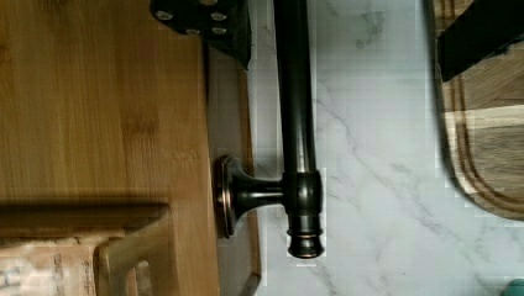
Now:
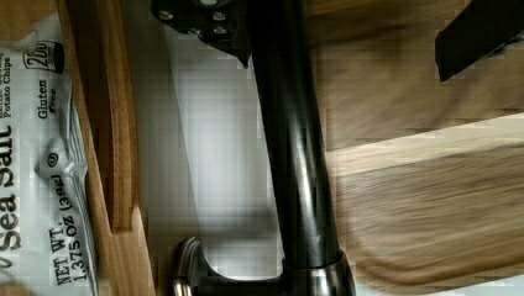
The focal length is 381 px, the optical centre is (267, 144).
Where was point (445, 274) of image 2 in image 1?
out of view
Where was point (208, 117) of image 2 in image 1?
[376, 81]
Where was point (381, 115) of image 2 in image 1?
[509, 86]
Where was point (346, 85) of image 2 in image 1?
[484, 63]
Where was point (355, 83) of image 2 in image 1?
[491, 62]
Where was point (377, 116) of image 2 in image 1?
[506, 87]
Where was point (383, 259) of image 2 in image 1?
[500, 192]
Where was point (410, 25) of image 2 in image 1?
out of view
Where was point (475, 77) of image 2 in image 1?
out of view
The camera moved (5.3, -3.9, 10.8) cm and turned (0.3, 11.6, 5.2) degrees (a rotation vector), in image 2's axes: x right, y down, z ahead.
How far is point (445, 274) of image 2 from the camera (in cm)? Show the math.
Same point in image 1: out of view, so can't triangulate
Depth ≈ 21.7 cm
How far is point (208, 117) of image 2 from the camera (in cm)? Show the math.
Same point in image 1: (376, 81)
Lens distortion: small
With the camera's turn undone = (376, 81) rotated by (-0.3, -11.6, -5.2) degrees = (290, 79)
Shift in x = 290 - 208 = 82 px
Pixels from centre = 290 - 267 = 23 px
Depth = (focal length × move right - pixels from centre × move ahead) / shift = (381 × 5.3 - 23 × 10.8) / 82 = (2019.3 - 248.4) / 82 = 1770.9 / 82 = 21.6 cm
